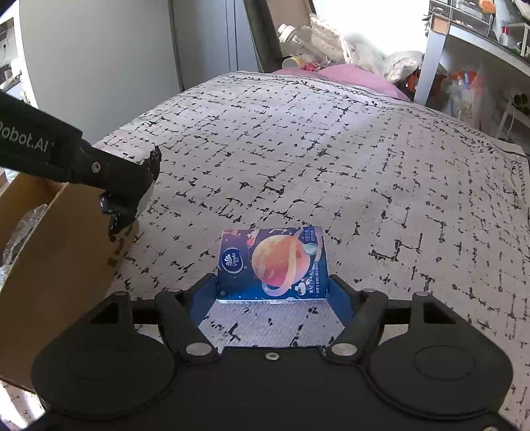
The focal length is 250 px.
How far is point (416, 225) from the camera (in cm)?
20.1
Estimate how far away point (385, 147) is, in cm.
29.9
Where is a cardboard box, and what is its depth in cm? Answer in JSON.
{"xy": [63, 270], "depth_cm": 13.0}
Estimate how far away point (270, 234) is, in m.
0.154
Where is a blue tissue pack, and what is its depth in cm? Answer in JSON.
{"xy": [278, 265], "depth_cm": 14.2}
